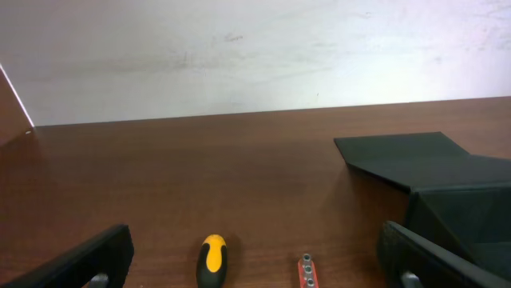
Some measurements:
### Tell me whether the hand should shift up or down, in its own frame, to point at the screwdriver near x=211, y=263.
The gripper should go down.

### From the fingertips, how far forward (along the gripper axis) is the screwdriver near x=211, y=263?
Something like 3.9 in.

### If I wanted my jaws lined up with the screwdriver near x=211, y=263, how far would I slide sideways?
Estimate: 1.6 in to the left.

